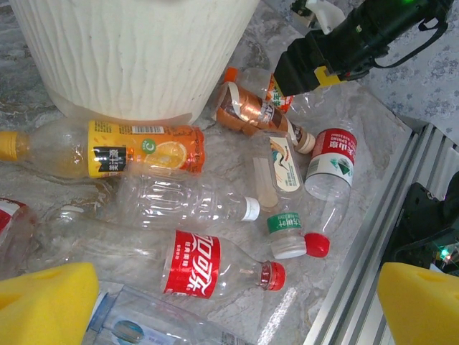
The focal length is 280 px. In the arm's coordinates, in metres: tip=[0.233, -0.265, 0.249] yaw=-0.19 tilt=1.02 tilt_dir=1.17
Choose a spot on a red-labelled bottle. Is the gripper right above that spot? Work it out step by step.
Red-labelled bottle: at (190, 265)
Going straight down, the gripper lands at: (161, 319)
Gap right in the image ~ 0.015 m
Gap up in the image ~ 0.042 m
Image right, in the arm's axes = (cos(yaw), sin(yaw)) = (cos(-0.19), sin(-0.19)) = (0.982, -0.189)
Image up, in the arm's axes = (-sin(yaw), cos(yaw)) = (0.189, 0.982)
Move = gap right * image right + gap up * image up = 0.015 * (0.982, -0.189) + 0.042 * (0.189, 0.982) = (0.023, 0.038) m
New position = tip + move = (0.233, -0.265) + (0.023, 0.038) = (0.256, -0.227) m
Length of the move = sqrt(0.023**2 + 0.038**2) = 0.044 m
Lined up (within 0.02 m)? 0.044 >= 0.02, so no
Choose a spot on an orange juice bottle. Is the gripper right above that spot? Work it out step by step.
Orange juice bottle: at (137, 147)
Going straight down, the gripper lands at: (161, 319)
Gap right in the image ~ -0.053 m
Gap up in the image ~ 0.157 m
Image right, in the arm's axes = (cos(yaw), sin(yaw)) = (cos(-0.19), sin(-0.19)) = (0.982, -0.189)
Image up, in the arm's axes = (-sin(yaw), cos(yaw)) = (0.189, 0.982)
Move = gap right * image right + gap up * image up = -0.053 * (0.982, -0.189) + 0.157 * (0.189, 0.982) = (-0.022, 0.164) m
New position = tip + move = (0.233, -0.265) + (-0.022, 0.164) = (0.211, -0.101) m
Length of the move = sqrt((-0.022)**2 + 0.164**2) = 0.165 m
Lined up (within 0.02 m)? 0.165 >= 0.02, so no
